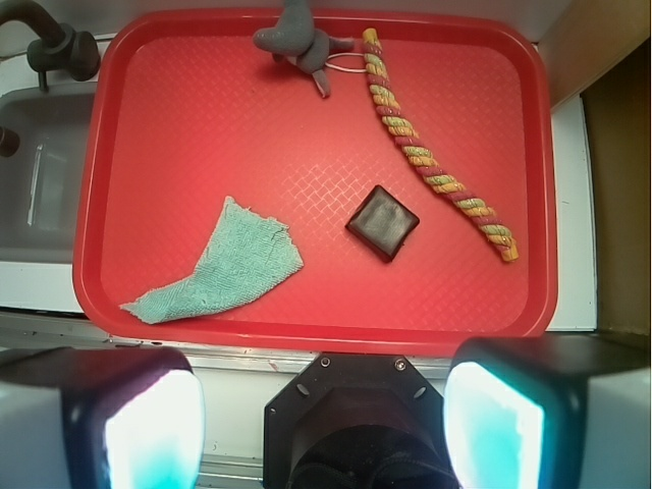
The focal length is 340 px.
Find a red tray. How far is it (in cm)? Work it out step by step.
Pixel: (182, 121)
Edges: (86, 170), (553, 191)
Apparent span = √((553 − 86)² + (191 − 170)²) = 467 px
Real span ≈ 44.3 cm
Distance = focal length × real span / apparent span = 340 × 44.3 / 467 = 32.3 cm
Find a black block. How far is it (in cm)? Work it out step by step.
Pixel: (382, 222)
Edges: (360, 205), (403, 241)
Apparent span = √((403 − 360)² + (241 − 205)²) = 56 px
Real span ≈ 4.9 cm
Distance = focal length × real span / apparent span = 340 × 4.9 / 56 = 29.8 cm
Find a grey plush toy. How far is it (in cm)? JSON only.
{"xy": [296, 44], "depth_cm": 28.7}
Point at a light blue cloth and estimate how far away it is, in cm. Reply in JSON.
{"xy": [219, 268], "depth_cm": 30.8}
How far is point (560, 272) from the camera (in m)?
0.30
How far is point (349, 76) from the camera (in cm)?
32.5
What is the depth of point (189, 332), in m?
0.30
